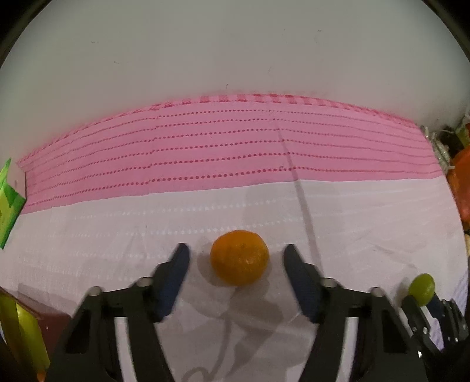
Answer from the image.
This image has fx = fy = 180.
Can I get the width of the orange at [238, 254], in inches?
1.5
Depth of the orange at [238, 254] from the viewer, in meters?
0.106
